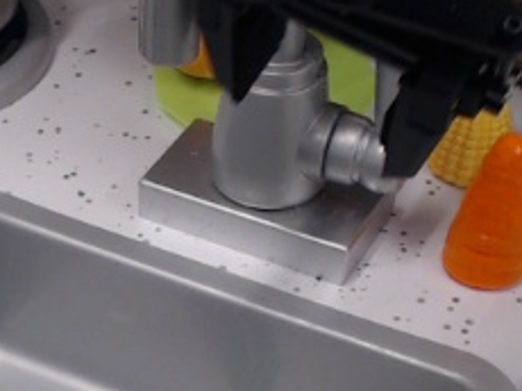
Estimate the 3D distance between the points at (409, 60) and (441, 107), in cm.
1.7
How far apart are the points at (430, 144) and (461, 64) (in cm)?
2.8
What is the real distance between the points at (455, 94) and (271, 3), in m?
0.058
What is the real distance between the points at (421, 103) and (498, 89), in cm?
1.9
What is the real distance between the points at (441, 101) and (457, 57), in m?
0.011
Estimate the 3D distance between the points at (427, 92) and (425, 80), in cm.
0.3
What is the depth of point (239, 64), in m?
0.399
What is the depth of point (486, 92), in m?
0.353
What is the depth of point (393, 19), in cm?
34.1
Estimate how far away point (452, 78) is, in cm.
35.0
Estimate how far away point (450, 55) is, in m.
0.349
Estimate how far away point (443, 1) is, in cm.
34.2
